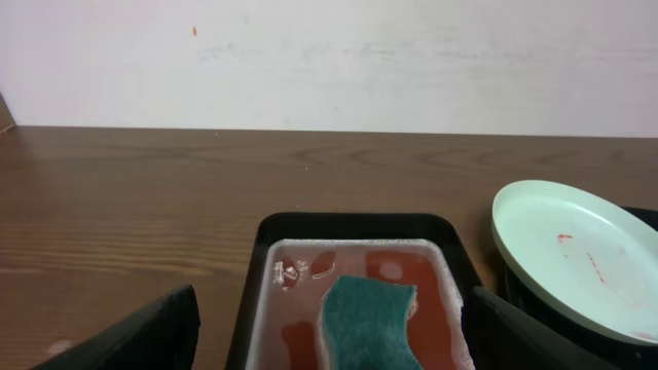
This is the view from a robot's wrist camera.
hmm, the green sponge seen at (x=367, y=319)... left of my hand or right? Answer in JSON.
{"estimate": "right"}
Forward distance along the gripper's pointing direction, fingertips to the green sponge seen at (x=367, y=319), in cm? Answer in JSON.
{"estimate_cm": 10}
